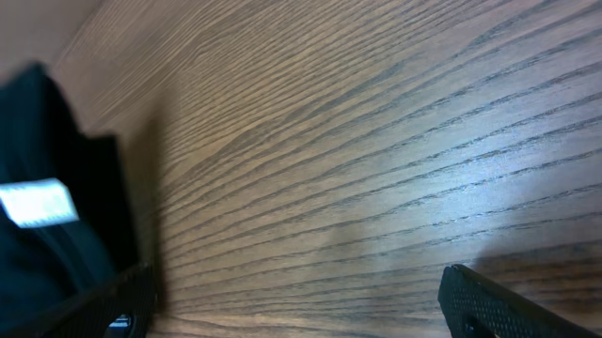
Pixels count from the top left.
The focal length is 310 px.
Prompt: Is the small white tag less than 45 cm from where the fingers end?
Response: yes

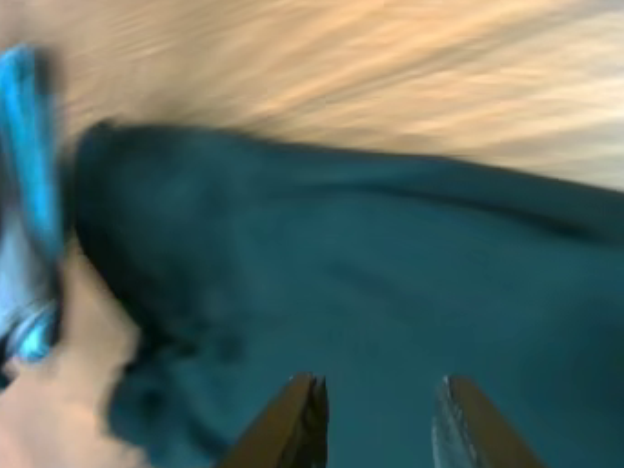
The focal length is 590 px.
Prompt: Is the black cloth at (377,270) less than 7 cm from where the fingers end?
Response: no

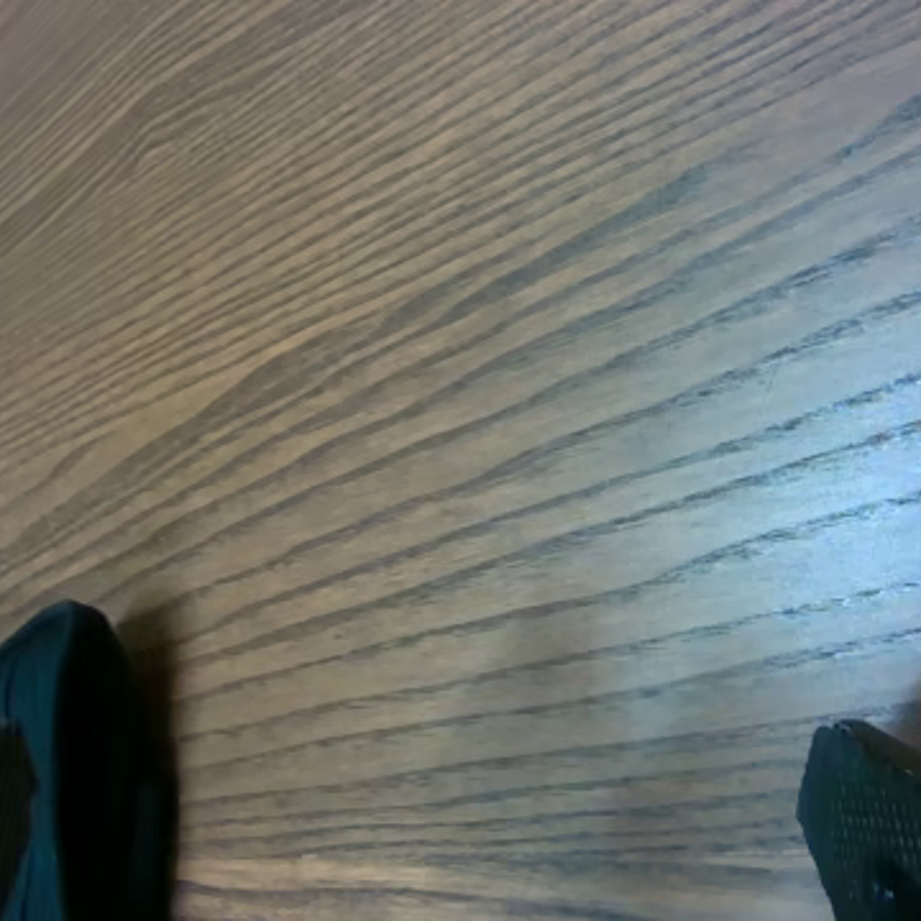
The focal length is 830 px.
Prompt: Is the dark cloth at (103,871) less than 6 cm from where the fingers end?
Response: no

